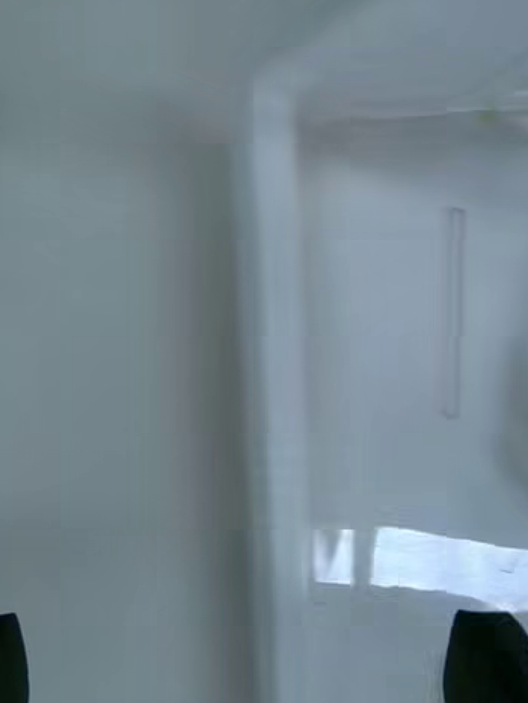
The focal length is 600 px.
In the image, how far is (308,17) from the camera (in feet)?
0.62

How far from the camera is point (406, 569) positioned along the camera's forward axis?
0.24 meters

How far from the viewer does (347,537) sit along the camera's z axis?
0.24 meters

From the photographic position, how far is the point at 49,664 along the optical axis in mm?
240

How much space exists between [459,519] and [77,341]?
16.2 centimetres

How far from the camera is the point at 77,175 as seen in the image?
0.19 meters

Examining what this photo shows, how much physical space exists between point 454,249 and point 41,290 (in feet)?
0.48

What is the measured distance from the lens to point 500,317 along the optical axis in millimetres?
221

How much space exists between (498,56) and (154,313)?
0.14 metres

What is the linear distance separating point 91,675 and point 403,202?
224mm

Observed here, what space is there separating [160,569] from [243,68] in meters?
0.19

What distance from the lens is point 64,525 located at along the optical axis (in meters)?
0.23

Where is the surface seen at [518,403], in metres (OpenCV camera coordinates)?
(0.095, 0.019, 0.230)

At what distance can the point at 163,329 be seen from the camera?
0.21m

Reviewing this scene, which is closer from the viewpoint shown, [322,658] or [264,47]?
[264,47]

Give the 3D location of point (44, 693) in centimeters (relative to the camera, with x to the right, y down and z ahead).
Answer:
(-9.2, 14.3, 24.3)

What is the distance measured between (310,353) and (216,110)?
3.53 inches

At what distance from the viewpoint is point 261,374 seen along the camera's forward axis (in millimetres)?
217

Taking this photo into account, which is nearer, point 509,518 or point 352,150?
point 352,150

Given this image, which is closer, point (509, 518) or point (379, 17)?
point (379, 17)

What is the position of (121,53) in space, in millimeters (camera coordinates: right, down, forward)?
(-46, -97, 186)
